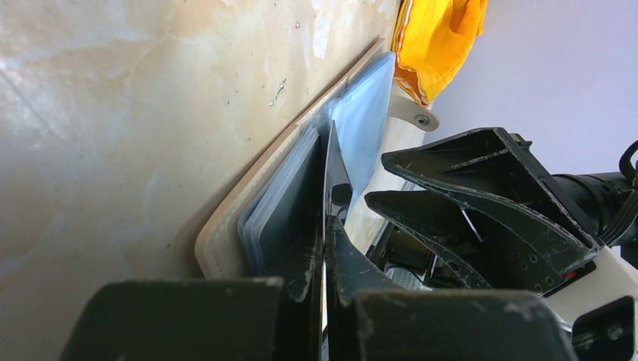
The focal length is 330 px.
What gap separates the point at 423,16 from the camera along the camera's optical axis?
9.75 inches

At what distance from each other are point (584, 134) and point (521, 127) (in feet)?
0.357

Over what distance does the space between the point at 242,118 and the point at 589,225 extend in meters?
0.196

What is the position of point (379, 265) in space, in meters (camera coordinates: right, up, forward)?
(0.077, -0.119, 0.454)

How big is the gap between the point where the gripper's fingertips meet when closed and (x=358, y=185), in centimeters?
5.7

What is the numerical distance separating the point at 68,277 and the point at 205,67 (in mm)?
49

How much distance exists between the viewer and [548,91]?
2.023 ft

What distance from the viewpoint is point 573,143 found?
0.631m

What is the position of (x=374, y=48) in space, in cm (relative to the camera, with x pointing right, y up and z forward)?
(2.7, 7.2, 17.7)

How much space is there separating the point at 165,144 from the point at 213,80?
0.019 metres

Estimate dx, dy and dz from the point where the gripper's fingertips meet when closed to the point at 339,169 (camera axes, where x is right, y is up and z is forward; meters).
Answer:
(0.007, 0.024, 0.005)

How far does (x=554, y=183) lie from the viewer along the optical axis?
0.644 ft

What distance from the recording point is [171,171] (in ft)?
0.237

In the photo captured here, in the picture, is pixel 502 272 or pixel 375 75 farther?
pixel 502 272

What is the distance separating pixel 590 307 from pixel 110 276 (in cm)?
24.0

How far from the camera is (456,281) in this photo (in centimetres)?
44.6

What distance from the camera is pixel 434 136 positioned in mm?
741

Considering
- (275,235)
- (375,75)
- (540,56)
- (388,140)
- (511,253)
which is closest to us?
(275,235)

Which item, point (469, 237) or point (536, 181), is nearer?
point (536, 181)

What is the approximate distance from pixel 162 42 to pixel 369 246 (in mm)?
367

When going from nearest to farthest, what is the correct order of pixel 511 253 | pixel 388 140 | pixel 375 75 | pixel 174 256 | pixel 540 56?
pixel 174 256 < pixel 375 75 < pixel 511 253 < pixel 388 140 < pixel 540 56

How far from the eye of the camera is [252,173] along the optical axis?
99mm

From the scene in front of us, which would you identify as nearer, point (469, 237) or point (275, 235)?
point (275, 235)

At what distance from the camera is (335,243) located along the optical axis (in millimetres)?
106

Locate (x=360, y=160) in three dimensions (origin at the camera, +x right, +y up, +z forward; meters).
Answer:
(0.020, 0.011, 0.185)

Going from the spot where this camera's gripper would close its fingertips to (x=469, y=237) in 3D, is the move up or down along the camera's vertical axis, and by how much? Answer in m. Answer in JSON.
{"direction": "down", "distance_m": 0.022}

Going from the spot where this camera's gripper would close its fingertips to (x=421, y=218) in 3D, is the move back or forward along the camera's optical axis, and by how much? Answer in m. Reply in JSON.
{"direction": "forward", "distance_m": 0.090}
